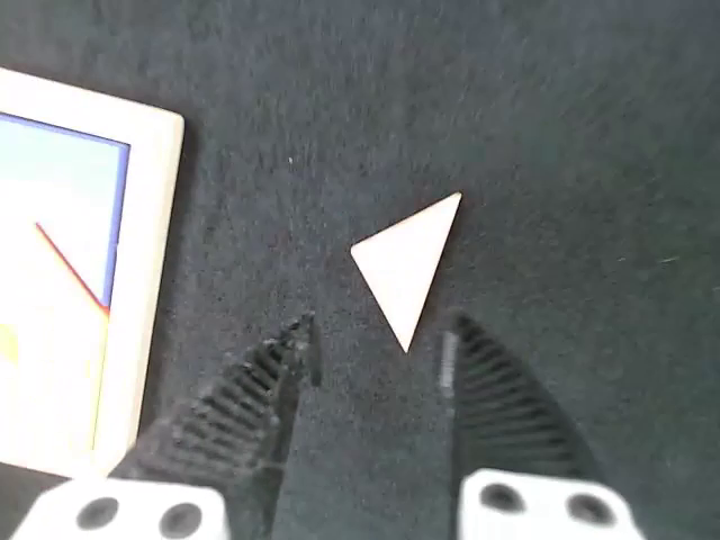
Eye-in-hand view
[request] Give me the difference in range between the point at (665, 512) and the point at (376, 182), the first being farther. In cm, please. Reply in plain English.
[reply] From the viewpoint, the point at (665, 512) is farther than the point at (376, 182) by approximately 2.9 cm.
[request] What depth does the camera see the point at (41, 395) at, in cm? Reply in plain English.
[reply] Relative to the camera, the point at (41, 395) sits at a depth of 15.4 cm.
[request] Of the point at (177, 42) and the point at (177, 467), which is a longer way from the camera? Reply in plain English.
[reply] Comparing the point at (177, 467) and the point at (177, 42), the more distant object is the point at (177, 42).
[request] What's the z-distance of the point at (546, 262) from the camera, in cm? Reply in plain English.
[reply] Looking through the camera, the point at (546, 262) is about 15.3 cm away.
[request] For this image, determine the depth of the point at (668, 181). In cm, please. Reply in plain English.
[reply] Looking through the camera, the point at (668, 181) is about 14.9 cm away.
